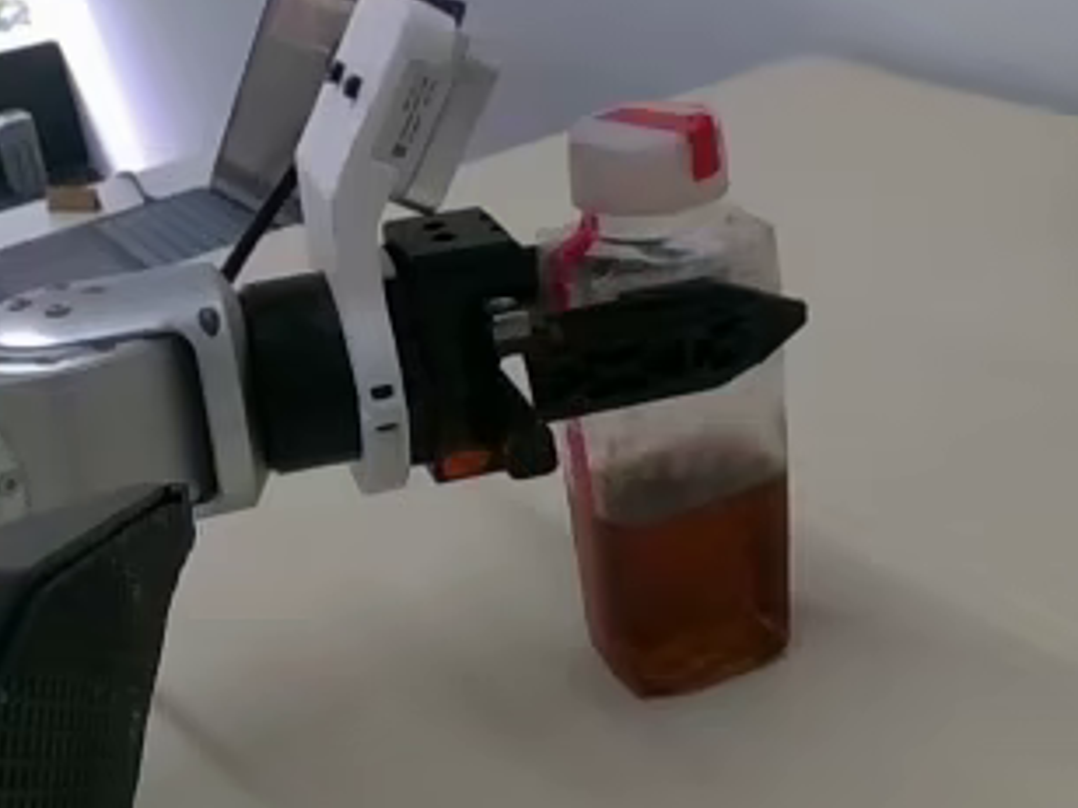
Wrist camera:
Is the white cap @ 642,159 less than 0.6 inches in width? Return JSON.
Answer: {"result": false}
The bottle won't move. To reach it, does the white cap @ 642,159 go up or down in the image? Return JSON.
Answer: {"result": "down"}
